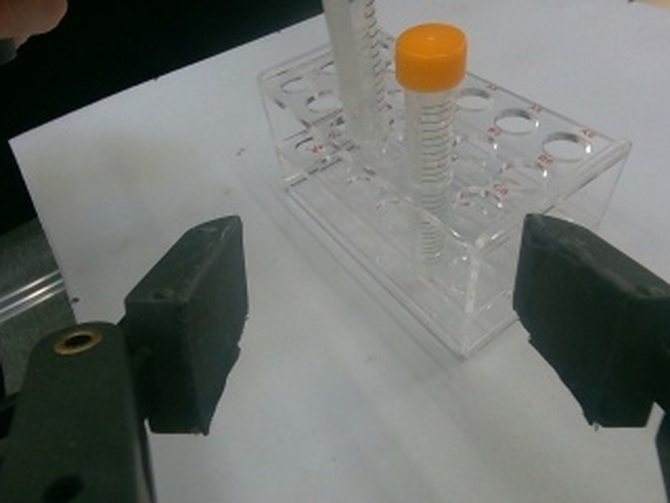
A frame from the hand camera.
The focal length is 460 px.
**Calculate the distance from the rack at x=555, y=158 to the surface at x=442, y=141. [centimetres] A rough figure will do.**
5 cm

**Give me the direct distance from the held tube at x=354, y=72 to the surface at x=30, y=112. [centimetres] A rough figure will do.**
105 cm

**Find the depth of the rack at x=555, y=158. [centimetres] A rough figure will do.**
17 cm

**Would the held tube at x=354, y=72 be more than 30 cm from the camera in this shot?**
no

